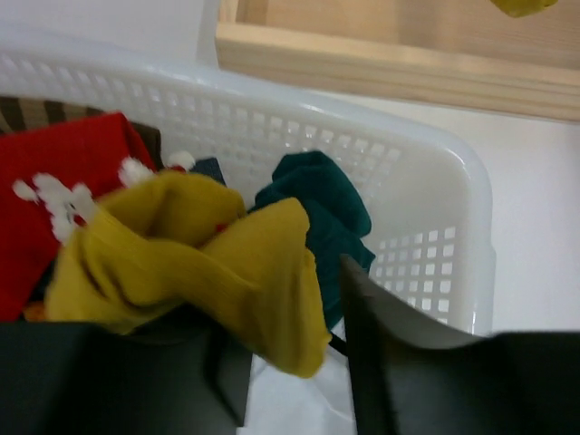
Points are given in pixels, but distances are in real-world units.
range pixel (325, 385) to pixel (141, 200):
0.181 m
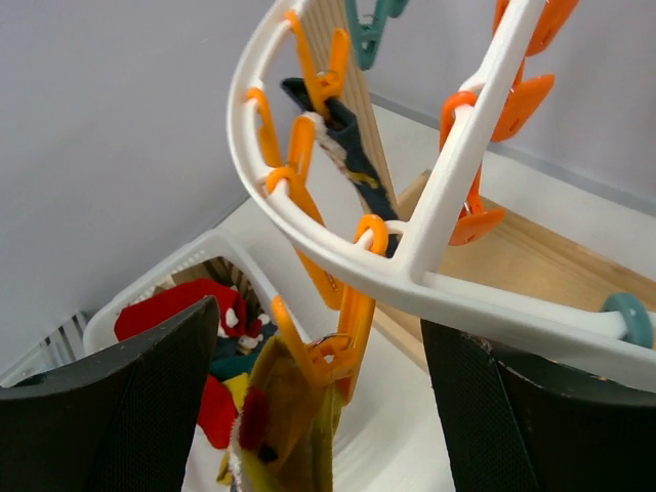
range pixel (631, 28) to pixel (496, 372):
0.517 m
